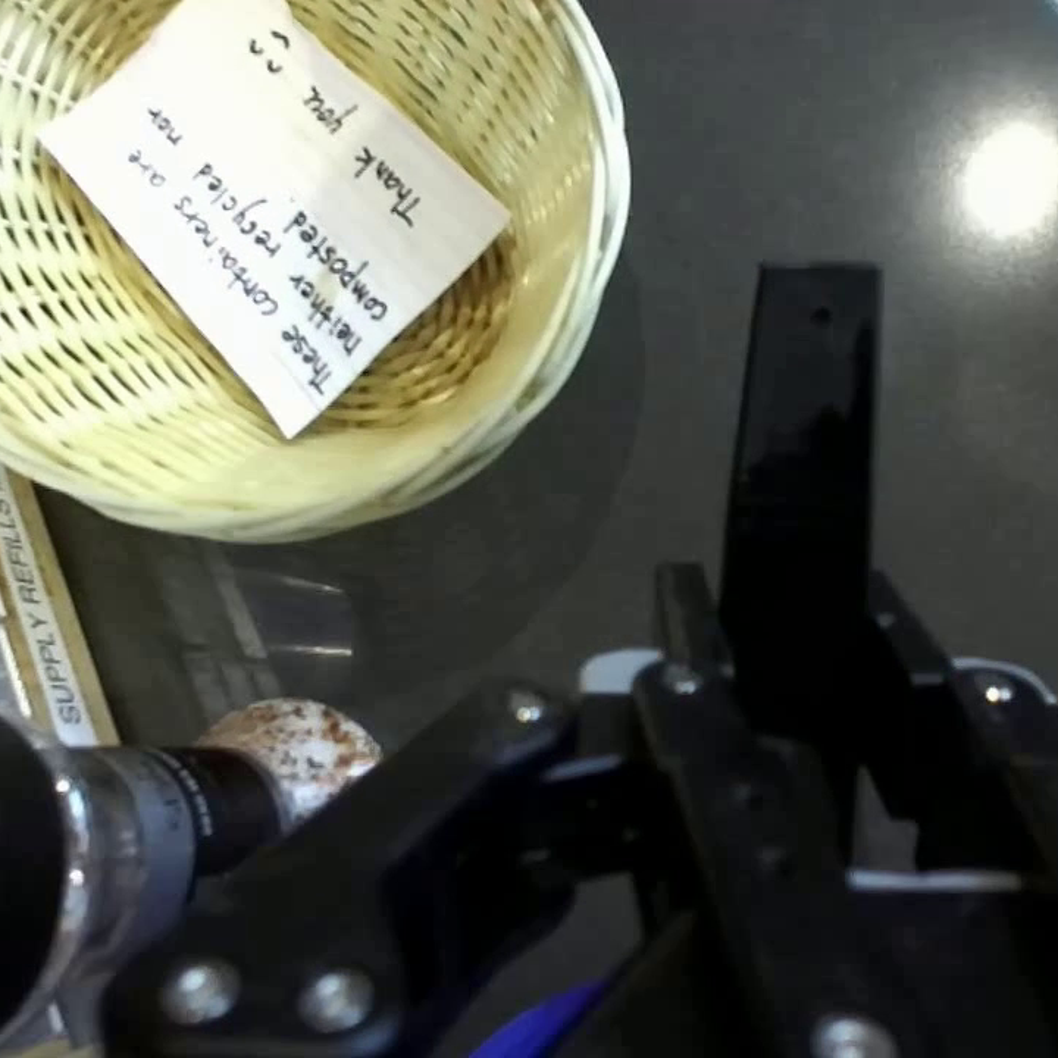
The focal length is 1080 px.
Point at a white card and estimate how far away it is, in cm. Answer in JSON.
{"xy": [301, 218], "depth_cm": 27.9}
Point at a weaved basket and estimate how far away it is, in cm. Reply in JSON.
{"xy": [60, 354], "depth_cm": 26.2}
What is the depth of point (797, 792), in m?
0.10
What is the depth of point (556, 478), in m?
0.26
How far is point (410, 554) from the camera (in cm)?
26.7
